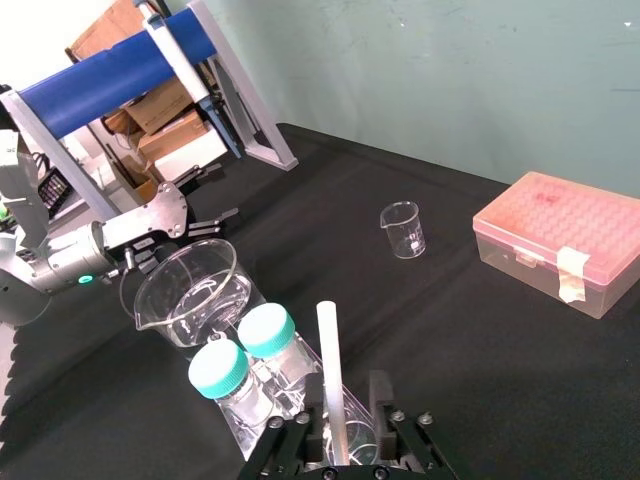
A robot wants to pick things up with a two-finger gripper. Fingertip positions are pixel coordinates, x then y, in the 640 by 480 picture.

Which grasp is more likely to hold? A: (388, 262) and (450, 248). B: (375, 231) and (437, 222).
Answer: B

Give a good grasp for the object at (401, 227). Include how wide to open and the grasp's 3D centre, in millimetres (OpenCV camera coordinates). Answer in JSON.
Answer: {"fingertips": [[377, 242], [433, 226]], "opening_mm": 61, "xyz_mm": [86, -12, 419]}

